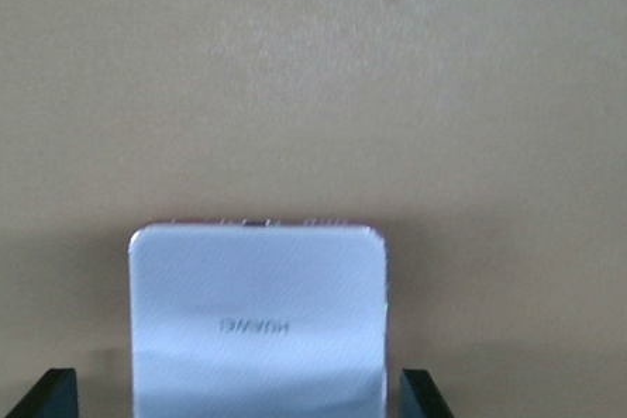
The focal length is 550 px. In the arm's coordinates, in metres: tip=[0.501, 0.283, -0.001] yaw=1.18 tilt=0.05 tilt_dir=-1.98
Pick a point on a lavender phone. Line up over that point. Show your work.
Lavender phone: at (258, 361)
Spot straight below the gripper: (239, 382)
Error right in the picture ≈ 0.007 m
Error up in the picture ≈ 0.010 m
Picture right, in the arm's axes = (cos(yaw), sin(yaw)) = (cos(1.18), sin(1.18)) = (0.381, 0.925)
Picture up, in the arm's axes = (-sin(yaw), cos(yaw)) = (-0.925, 0.381)
Move = error right · picture right + error up · picture up = 0.007 · (0.381, 0.925) + 0.010 · (-0.925, 0.381) = (-0.007, 0.010) m
Target = tip + move = (0.501, 0.283) + (-0.007, 0.010) = (0.494, 0.293) m
Distance to move = √((-0.007)² + 0.010²) = 0.012 m
Already lined up (within 0.02 m)? 0.012 < 0.02, so yes
